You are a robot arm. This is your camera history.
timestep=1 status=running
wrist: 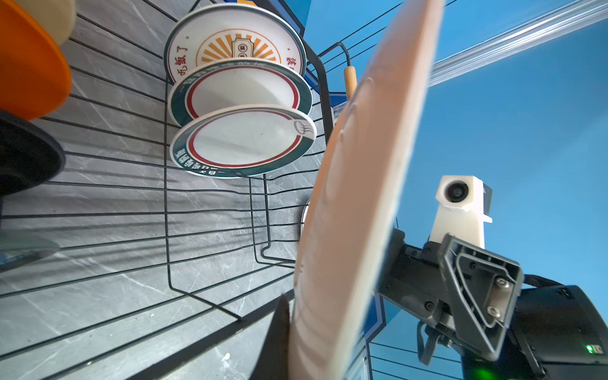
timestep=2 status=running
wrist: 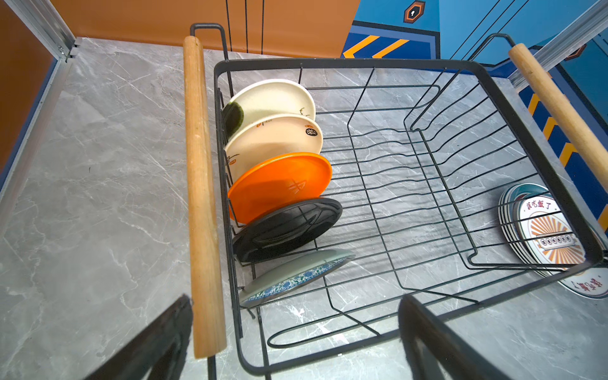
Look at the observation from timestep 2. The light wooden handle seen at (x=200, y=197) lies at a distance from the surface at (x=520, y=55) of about 45.7 centimeters.
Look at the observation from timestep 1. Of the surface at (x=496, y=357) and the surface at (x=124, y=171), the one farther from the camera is the surface at (x=124, y=171).
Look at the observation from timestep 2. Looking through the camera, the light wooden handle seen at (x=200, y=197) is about 15.2 centimeters away.
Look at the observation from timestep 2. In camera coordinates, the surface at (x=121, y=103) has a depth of 39.2 centimeters.
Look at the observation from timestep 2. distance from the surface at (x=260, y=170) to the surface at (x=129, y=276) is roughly 23.9 centimeters
